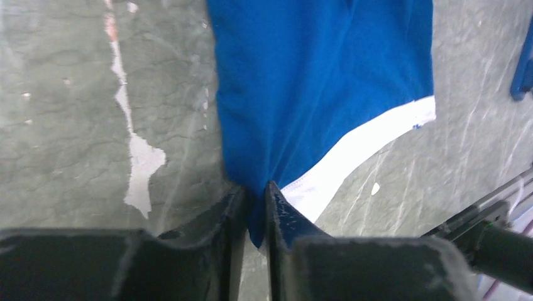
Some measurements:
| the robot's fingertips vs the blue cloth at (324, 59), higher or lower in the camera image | lower |
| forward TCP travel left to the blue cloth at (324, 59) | 6.2 centimeters |
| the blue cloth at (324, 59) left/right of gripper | right |
